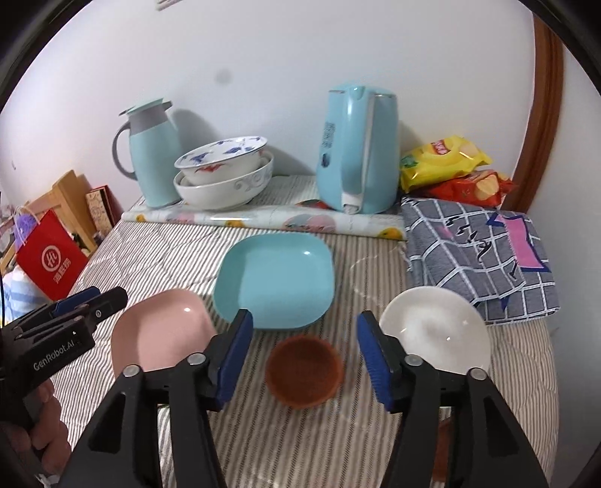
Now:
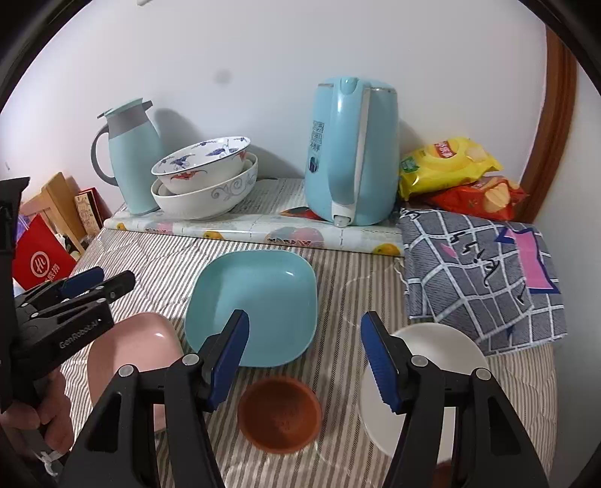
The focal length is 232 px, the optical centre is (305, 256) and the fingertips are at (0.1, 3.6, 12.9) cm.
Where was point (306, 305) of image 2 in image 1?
[323, 279]
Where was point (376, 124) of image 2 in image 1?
[379, 125]
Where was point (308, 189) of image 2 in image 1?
[320, 182]
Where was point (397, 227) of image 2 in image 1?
[400, 214]
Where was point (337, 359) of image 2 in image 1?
[352, 324]
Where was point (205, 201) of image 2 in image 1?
[228, 191]
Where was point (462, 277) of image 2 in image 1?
[457, 252]
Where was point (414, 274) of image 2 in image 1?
[416, 252]
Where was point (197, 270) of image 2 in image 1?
[220, 253]
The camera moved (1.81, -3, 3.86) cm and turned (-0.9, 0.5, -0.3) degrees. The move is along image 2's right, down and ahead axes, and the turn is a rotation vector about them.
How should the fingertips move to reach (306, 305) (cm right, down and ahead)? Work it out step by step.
Match in image 1: (323, 279)
Lens distortion: small
Without the rotation = (323, 279) rotated by (0.9, -0.5, 0.3) degrees = (321, 275)
Disparity in y = 275 - 305 = -30 px
Pixels from centre = 275 - 256 = 19 px
Depth = (focal length × move down - pixels from centre × move ahead) / disparity = (232 × (-3) - 19 × 3.86) / (-30) = (-696 - 73.34) / (-30) = -769.34 / (-30) = 25.6 cm
Right of the camera ≈ 0.1 cm
Down from the camera ≈ 5.6 cm
From the fingertips = (right, down, depth) - fingertips = (0.1, 5.6, 25.6) - (0.1, 3.6, 12.9) = (0.0, 2.0, 12.7) cm
Would closing now pinch that exact spot? no
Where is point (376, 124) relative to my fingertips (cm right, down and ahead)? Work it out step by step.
Match in image 1: (379, 125)
Lens distortion: too large to triangulate
Estimated depth ≈ 23.5 cm
Right of the camera ≈ 8.4 cm
Down from the camera ≈ -15.7 cm
From the fingertips = (right, down, depth) - fingertips = (8.4, -15.7, 23.5) - (0.1, 3.6, 12.9) = (8.3, -19.3, 10.6) cm
Would closing now pinch that exact spot? no
